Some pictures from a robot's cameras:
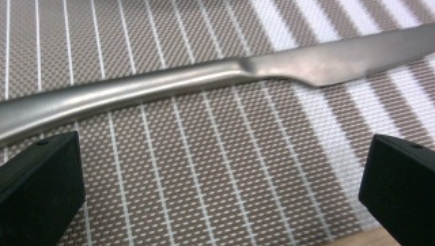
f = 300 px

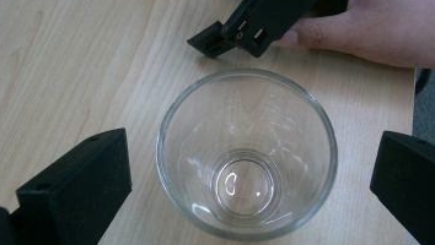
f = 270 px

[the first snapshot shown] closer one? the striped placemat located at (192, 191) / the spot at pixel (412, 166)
Going with the spot at pixel (412, 166).

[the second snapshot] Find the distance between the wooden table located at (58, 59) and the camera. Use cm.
Approximately 25.0cm.

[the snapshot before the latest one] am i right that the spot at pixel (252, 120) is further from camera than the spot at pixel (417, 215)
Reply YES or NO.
YES.

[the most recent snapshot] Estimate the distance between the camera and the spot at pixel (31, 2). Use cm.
The depth is 27.8cm.

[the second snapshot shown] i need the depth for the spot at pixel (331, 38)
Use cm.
Close to 18.7cm.

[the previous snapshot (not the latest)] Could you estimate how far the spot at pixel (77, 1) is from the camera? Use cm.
13.9cm from the camera.

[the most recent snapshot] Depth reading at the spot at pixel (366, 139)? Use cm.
19.8cm or so.

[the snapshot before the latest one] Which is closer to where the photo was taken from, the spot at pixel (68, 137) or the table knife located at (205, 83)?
That would be the spot at pixel (68, 137).

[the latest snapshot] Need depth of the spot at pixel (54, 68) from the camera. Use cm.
Depth: 24.6cm.

